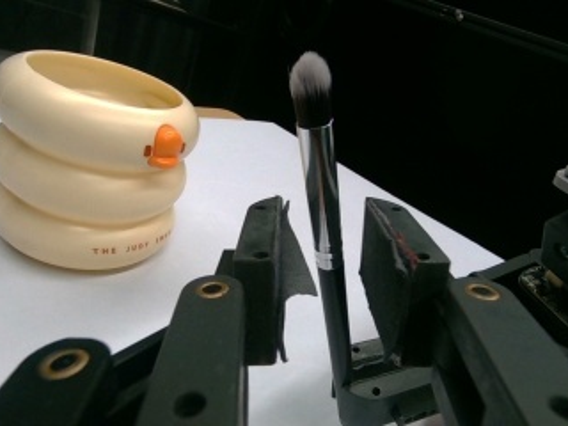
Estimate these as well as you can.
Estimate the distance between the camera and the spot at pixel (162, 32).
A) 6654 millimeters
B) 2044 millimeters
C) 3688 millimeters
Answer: B)
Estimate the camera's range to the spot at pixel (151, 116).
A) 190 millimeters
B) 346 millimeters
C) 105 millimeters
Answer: A)
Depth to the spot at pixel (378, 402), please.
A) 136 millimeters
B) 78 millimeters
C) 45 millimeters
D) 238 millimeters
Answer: A)
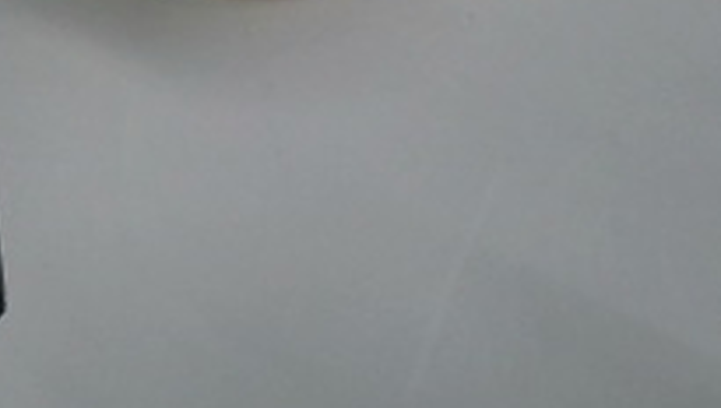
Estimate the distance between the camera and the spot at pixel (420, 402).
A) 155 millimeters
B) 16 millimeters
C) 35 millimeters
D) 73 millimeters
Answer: A)
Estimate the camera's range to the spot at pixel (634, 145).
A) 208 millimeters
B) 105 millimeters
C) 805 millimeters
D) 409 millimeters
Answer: A)
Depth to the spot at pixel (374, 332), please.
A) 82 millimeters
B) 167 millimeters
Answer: B)
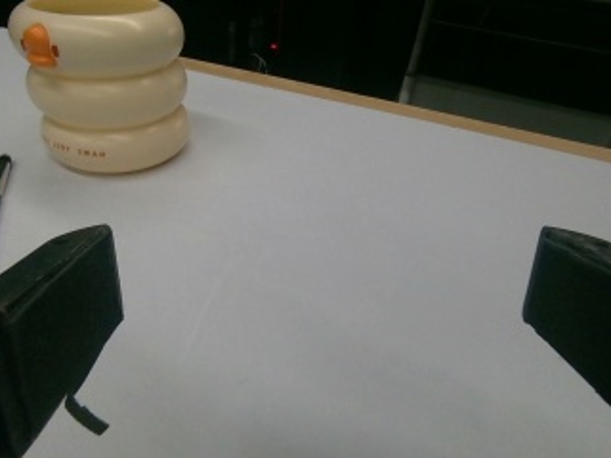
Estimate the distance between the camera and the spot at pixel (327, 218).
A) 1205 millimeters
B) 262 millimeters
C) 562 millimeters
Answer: B)
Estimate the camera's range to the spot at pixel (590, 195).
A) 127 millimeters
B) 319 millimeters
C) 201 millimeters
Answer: B)
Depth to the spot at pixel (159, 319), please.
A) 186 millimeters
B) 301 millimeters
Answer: A)
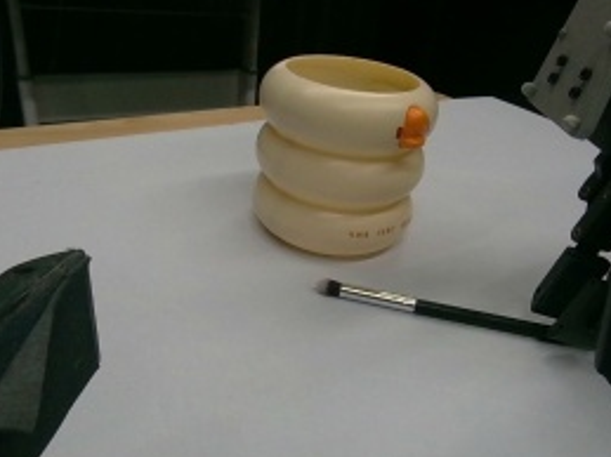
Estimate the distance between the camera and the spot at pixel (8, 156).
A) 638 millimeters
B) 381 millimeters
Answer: B)
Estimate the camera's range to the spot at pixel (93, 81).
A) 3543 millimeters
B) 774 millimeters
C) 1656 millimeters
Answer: C)
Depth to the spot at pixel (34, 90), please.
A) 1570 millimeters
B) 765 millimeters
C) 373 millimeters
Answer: A)
